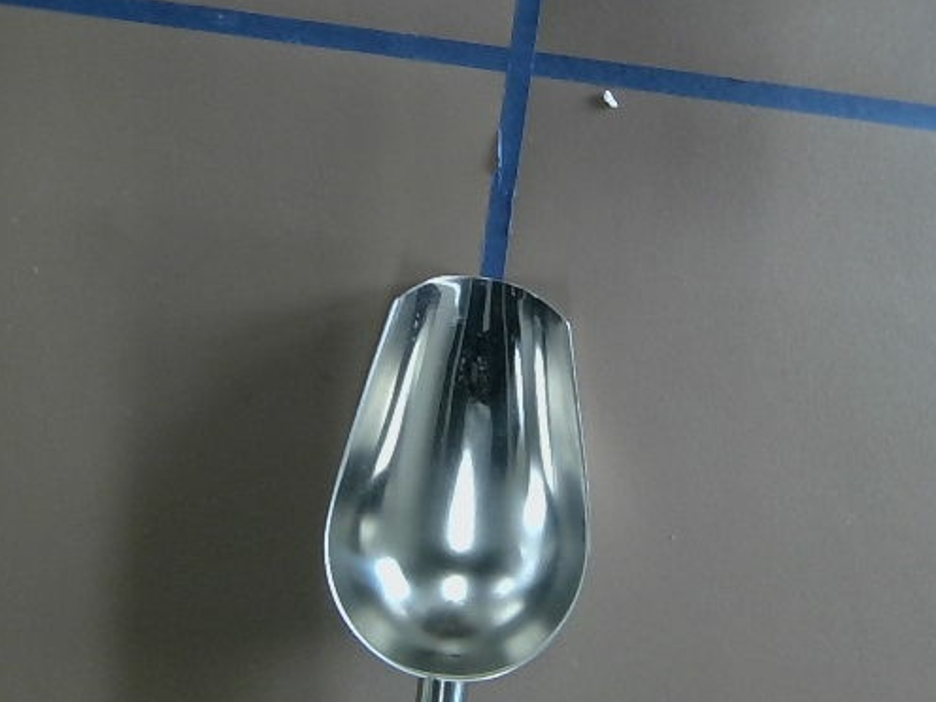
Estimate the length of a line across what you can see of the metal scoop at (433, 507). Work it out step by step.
Actual size: about 9.7 cm
Edges: (331, 507), (585, 507)
Size in pixels = 585 - 331 = 254 px
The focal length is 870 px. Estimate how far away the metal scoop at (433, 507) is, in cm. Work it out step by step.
Depth = focal length * actual size / size in pixels = 870 * 9.7 / 254 = 33.2 cm
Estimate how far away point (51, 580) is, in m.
0.360
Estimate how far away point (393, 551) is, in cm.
33.1
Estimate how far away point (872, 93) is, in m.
0.362
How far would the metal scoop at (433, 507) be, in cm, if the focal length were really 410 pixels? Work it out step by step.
Depth = focal length * actual size / size in pixels = 410 * 9.7 / 254 = 15.7 cm
